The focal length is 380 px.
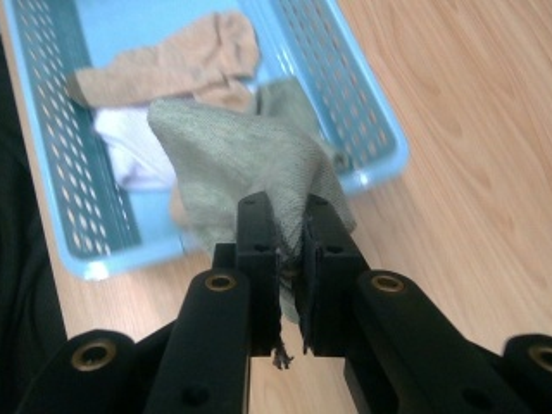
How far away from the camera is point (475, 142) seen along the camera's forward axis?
13.05 inches

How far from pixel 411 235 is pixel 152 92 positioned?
0.756 feet

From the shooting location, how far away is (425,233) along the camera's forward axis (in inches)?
12.04

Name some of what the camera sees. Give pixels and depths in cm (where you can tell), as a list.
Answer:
- light blue basket (375, 130): 25.0 cm
- grey-green sock (252, 156)
- tan sock (173, 61): 31.0 cm
- white cloth (125, 147): 28.0 cm

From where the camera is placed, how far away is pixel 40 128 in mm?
214

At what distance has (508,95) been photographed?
0.35 m

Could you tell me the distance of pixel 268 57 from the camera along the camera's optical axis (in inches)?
13.01

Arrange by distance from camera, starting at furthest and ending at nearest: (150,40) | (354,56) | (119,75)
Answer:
(150,40), (119,75), (354,56)

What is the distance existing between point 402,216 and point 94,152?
0.830 ft

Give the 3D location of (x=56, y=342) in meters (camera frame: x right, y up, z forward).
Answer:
(-0.184, -0.114, 0.298)

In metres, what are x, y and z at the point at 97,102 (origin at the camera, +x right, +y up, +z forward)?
(-0.140, 0.082, 0.281)

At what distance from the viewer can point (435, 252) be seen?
0.993 ft

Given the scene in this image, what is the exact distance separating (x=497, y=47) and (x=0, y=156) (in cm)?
45.9

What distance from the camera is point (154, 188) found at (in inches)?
11.33

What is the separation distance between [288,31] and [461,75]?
6.26 inches

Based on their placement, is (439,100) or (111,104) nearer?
(111,104)

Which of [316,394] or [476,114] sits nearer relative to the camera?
[316,394]

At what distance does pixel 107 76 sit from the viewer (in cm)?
27.7
